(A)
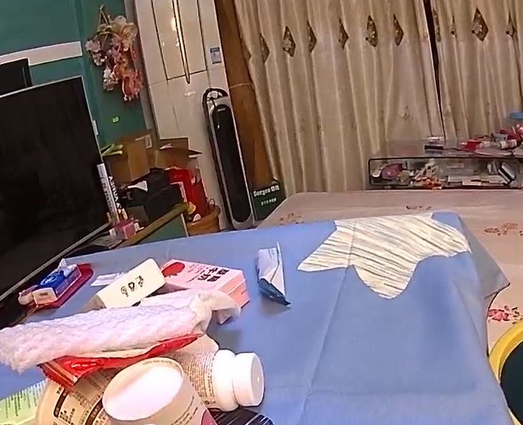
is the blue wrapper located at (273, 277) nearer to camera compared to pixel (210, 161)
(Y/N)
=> Y
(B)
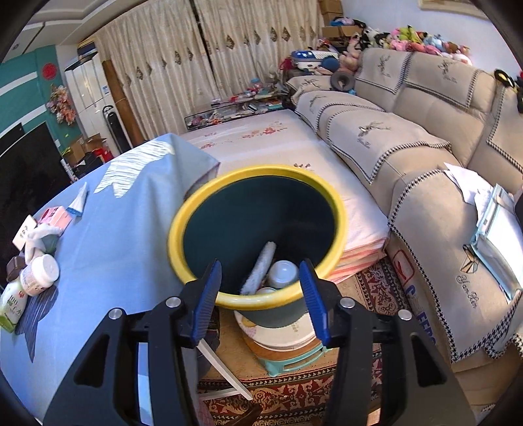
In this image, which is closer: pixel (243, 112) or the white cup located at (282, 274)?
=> Should be the white cup located at (282, 274).
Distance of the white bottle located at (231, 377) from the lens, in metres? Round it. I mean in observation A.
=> Depth: 0.3 metres.
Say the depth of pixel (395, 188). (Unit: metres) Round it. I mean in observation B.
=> Somewhere near 0.7 metres.
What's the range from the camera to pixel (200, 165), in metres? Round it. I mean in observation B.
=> It's about 0.5 metres away.
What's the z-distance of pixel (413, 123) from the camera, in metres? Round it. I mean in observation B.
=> I'd estimate 0.9 metres.
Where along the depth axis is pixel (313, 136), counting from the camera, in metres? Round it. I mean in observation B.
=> Depth: 1.5 metres.
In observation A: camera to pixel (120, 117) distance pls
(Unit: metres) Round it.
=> I'd say 2.7 metres.
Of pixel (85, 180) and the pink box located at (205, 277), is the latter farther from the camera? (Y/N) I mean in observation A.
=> N
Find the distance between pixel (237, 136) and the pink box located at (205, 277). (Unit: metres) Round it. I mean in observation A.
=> They're about 2.5 metres apart.
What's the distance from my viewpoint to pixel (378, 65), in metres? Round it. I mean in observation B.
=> Estimated at 1.1 metres.
